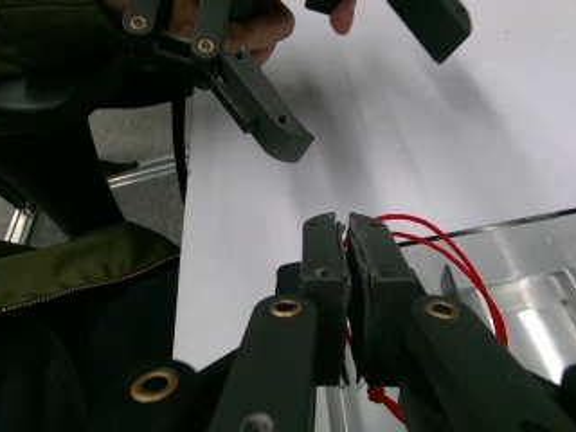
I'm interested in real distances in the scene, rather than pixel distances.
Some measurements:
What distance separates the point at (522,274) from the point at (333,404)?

About 9.2 cm.

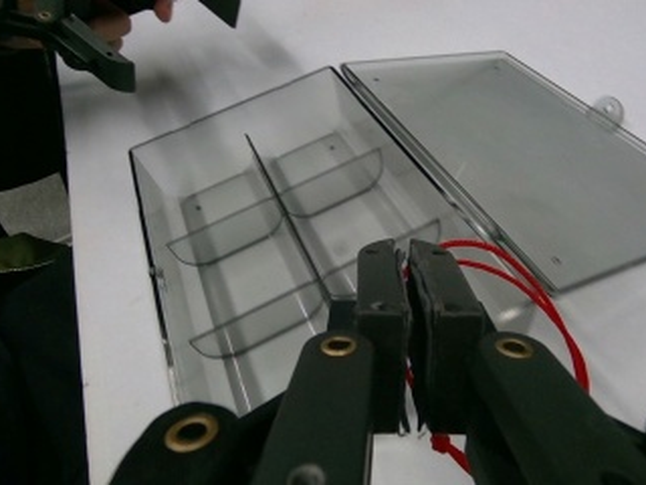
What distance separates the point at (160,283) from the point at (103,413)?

About 7.0 cm.

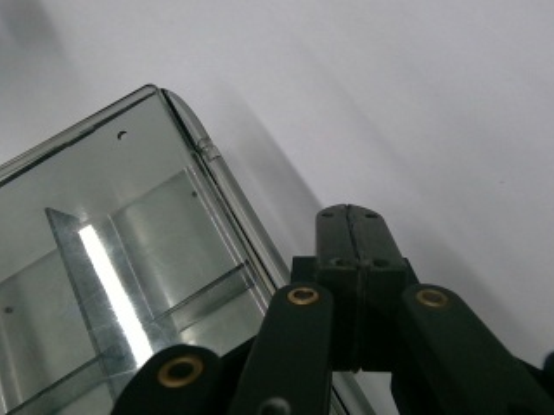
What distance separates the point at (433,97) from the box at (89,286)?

About 15.8 cm.

